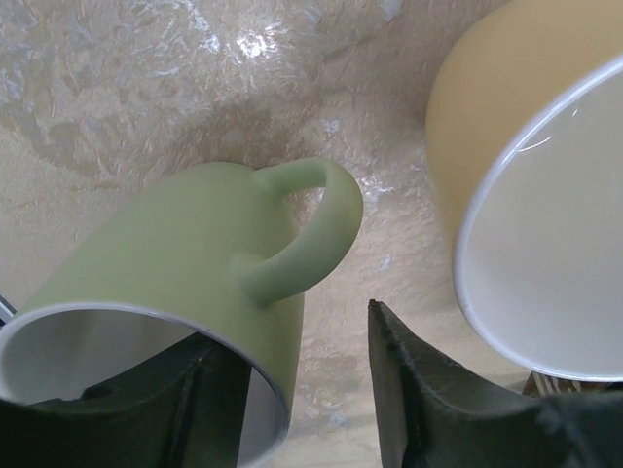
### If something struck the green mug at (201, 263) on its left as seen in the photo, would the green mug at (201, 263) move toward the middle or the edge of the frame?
the middle

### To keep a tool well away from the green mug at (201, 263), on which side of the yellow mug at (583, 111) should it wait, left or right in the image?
right

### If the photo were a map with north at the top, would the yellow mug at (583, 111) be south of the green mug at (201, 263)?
no

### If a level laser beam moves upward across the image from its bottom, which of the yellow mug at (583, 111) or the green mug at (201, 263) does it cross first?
the green mug

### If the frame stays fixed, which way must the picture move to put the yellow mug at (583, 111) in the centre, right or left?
left

